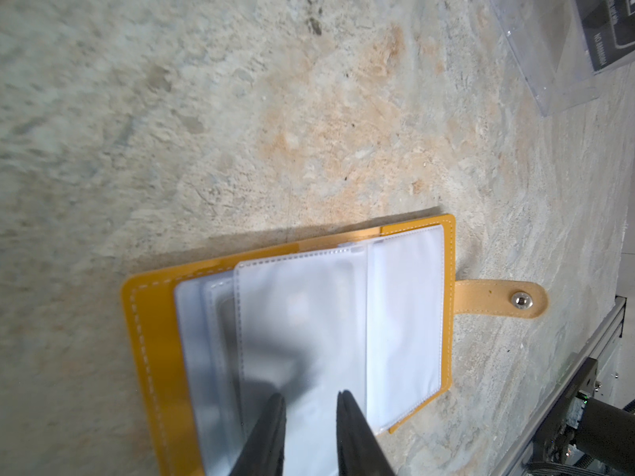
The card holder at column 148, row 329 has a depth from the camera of 7.4 centimetres.
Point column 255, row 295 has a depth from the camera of 9.0 centimetres.
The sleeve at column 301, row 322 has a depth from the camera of 10.1 centimetres.
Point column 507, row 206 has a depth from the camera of 20.1 centimetres.
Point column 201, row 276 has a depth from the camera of 8.1 centimetres.
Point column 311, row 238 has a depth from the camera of 10.4 centimetres.
